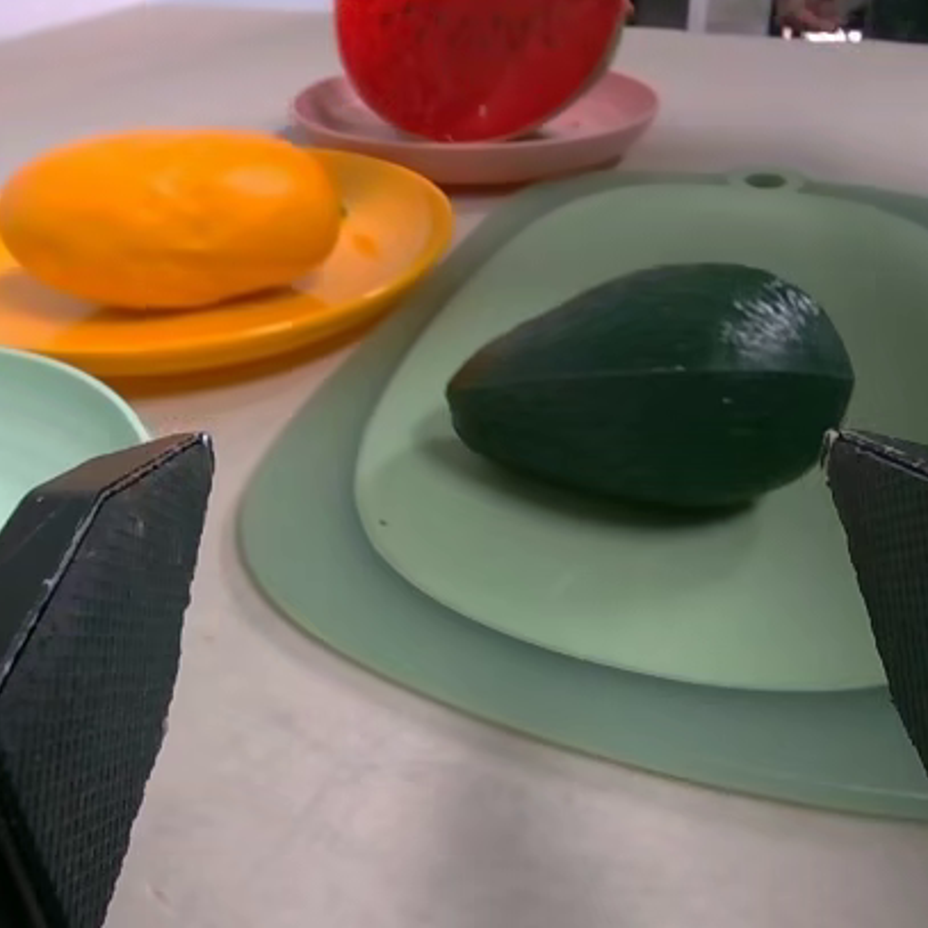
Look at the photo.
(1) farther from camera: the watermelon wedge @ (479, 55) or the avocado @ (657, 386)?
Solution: the watermelon wedge
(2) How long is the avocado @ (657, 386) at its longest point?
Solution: 3.6 inches
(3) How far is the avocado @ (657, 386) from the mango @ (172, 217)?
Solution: 6.7 inches
